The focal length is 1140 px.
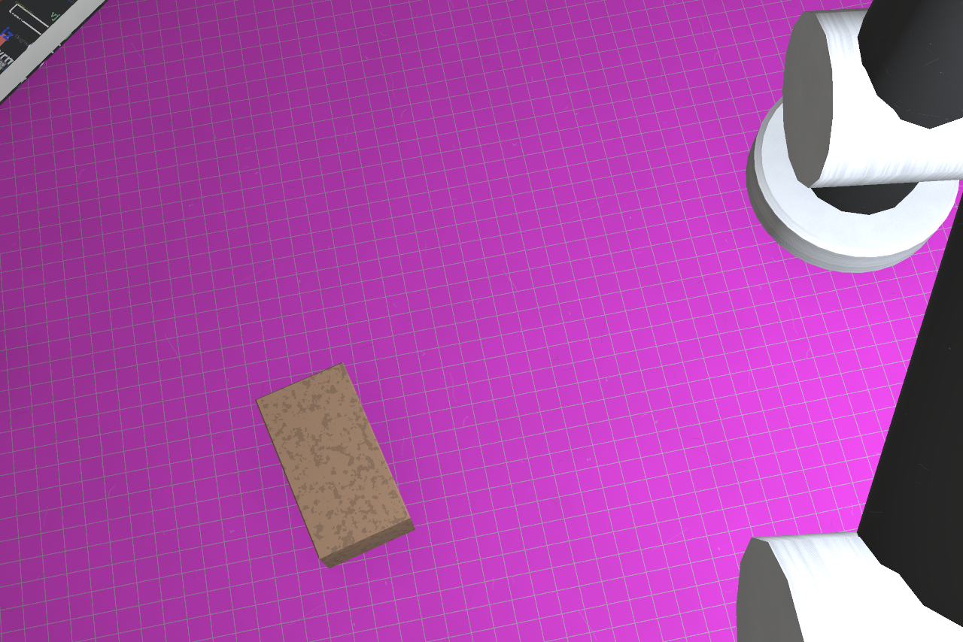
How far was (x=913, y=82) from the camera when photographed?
1.912 ft

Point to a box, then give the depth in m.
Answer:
[334, 466], 0.665 m

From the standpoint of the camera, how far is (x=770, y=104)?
0.789 metres

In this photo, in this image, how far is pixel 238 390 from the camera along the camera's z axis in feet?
2.385

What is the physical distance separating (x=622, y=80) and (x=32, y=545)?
492 mm

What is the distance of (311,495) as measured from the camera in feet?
2.163

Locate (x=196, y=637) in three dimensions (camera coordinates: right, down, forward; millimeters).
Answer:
(-169, 188, 677)

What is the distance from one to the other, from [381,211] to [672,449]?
9.74 inches

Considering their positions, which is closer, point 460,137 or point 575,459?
point 575,459

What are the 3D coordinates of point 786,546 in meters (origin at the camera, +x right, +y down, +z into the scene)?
(0.095, 0.070, 0.355)

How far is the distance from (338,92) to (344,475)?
0.284 m

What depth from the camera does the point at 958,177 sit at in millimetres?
656

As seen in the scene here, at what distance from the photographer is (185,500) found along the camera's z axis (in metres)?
0.704

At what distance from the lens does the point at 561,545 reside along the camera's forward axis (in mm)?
692

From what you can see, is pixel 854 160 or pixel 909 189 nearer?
pixel 854 160

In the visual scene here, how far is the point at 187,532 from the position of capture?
2.289 ft

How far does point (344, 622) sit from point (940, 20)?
46.0cm

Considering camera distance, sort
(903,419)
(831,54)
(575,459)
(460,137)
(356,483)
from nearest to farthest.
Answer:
1. (903,419)
2. (831,54)
3. (356,483)
4. (575,459)
5. (460,137)
